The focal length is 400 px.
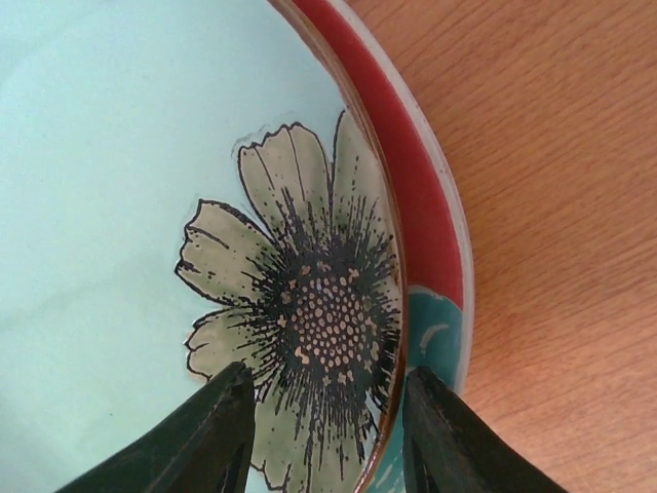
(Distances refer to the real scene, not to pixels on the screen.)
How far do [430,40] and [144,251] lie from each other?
112mm

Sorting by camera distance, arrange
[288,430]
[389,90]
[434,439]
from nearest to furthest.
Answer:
1. [434,439]
2. [389,90]
3. [288,430]

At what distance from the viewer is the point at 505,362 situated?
0.113 metres

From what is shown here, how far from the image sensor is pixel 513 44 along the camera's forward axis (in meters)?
0.107

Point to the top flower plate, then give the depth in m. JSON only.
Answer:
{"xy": [123, 205], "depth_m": 0.137}

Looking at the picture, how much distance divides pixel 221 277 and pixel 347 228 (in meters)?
0.047

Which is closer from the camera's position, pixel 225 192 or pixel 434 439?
pixel 434 439

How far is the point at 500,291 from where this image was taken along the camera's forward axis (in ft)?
0.368

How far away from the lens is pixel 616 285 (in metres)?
0.102

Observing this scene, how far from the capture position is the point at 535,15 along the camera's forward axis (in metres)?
0.105

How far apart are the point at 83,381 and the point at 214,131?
0.106 metres

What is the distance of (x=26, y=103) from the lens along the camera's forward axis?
0.144 meters

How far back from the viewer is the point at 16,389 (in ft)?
0.508

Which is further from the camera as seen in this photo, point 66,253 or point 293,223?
point 66,253

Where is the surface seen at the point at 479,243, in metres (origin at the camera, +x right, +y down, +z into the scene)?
(0.043, 0.000, 0.113)

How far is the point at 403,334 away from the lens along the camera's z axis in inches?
3.60

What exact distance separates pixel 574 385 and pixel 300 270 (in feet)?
0.263

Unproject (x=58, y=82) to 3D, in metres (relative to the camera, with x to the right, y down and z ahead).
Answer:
(-0.095, -0.057, 0.140)

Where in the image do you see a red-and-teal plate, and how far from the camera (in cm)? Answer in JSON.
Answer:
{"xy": [426, 221], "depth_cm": 9.0}
